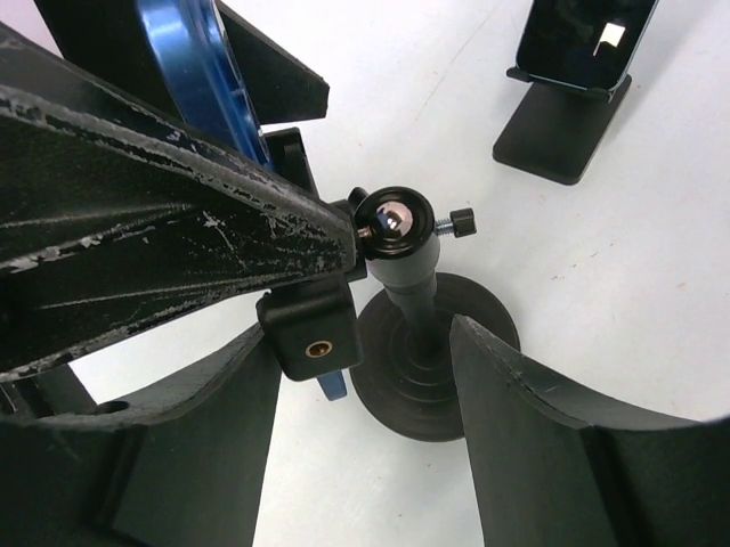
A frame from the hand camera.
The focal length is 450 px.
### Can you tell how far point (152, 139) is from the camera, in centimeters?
7.3 cm

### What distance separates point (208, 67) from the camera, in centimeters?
7.5 cm

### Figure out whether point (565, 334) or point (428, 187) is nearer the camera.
point (565, 334)

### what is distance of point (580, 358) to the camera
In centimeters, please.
28.1 cm

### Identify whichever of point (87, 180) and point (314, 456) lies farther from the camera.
point (314, 456)

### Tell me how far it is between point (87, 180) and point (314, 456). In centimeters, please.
25.5 cm

